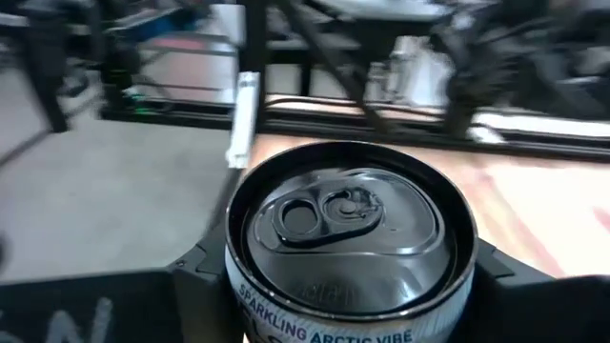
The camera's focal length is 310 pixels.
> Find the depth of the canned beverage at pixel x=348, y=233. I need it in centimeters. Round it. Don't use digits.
Seven centimetres
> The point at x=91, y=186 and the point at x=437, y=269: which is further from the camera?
The point at x=91, y=186
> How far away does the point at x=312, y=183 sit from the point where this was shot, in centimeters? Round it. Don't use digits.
Eight centimetres
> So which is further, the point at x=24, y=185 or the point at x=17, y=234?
The point at x=24, y=185
